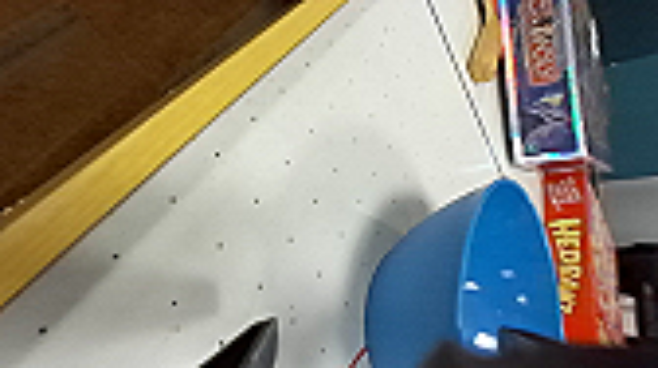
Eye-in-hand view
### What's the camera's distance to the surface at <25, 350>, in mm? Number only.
96

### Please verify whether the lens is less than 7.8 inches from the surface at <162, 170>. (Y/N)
Y

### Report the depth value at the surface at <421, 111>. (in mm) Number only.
278

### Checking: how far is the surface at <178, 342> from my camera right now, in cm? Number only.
12

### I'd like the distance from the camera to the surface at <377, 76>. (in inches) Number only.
9

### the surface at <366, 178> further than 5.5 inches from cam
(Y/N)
Y

